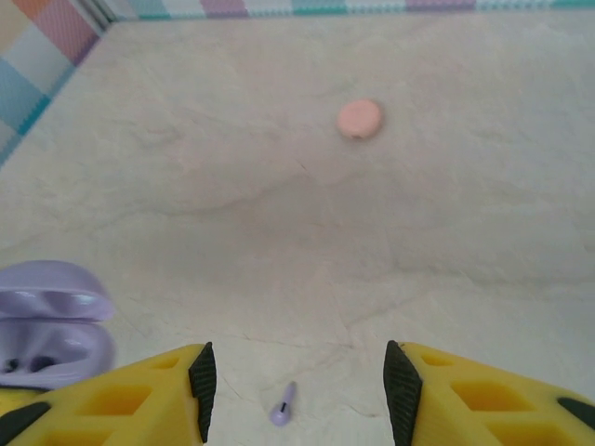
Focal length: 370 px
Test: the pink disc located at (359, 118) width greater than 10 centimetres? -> no
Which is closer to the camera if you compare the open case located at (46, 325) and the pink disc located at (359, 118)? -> the open case
